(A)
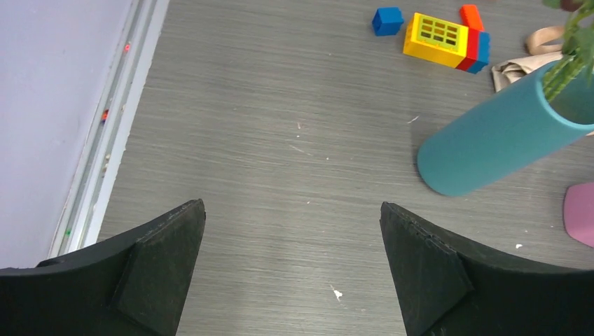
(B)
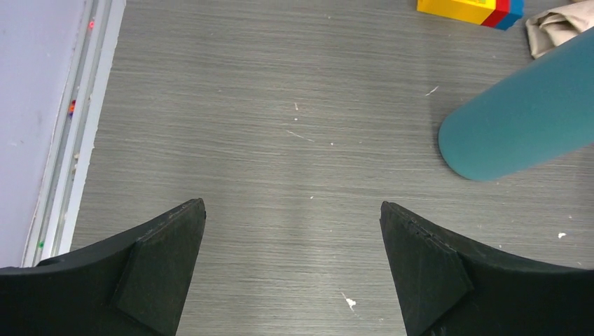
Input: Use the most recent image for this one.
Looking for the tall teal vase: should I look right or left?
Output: Right
